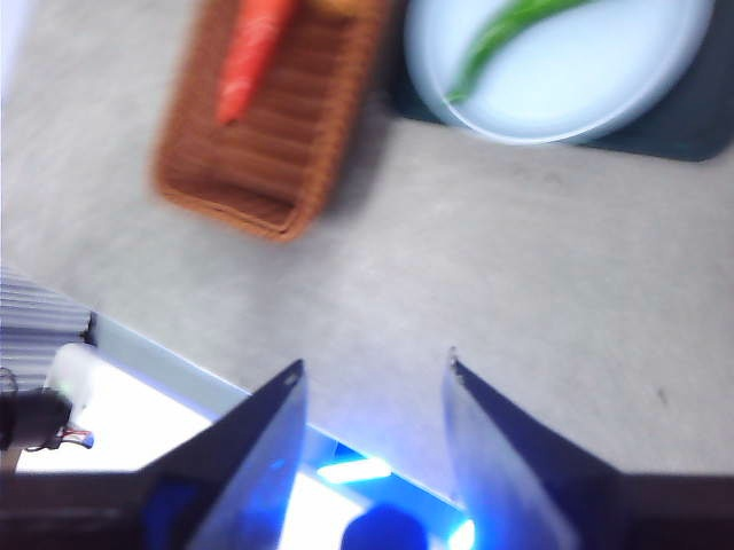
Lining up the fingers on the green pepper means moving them 105 mm to the right and 108 mm up.
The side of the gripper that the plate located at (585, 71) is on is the right.
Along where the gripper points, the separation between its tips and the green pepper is 322 mm.
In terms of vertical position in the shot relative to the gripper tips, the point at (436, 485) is further down.
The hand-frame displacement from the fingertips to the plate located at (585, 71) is 152 mm to the right, 72 mm up and 301 mm forward.
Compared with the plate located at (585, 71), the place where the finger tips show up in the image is lower.
